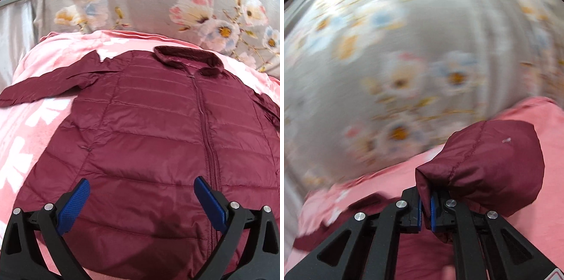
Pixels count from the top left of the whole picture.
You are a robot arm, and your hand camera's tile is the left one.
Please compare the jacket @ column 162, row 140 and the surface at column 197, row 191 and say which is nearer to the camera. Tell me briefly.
The surface at column 197, row 191 is the nearer one.
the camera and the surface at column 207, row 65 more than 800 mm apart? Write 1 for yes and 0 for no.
0
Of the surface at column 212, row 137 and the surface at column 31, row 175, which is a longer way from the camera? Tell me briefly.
Looks like the surface at column 212, row 137.
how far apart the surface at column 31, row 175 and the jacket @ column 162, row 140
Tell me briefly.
Somewhere around 198 mm.
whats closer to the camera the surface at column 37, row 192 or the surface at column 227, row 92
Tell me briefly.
Looks like the surface at column 37, row 192.
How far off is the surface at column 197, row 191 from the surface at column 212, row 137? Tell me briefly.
approx 123 mm
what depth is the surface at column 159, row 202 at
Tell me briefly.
I'd estimate 131 mm.
